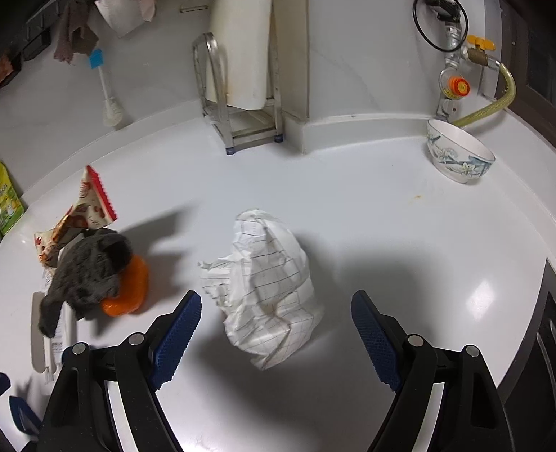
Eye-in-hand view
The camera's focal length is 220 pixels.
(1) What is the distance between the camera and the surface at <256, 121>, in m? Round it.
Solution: 0.29
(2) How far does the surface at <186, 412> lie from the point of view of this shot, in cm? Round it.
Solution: 9
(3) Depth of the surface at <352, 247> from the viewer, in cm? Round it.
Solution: 17
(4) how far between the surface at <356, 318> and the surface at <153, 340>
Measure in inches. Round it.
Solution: 4
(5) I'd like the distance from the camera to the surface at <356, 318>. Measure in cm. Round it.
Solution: 10
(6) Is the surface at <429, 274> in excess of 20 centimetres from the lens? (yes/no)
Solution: no
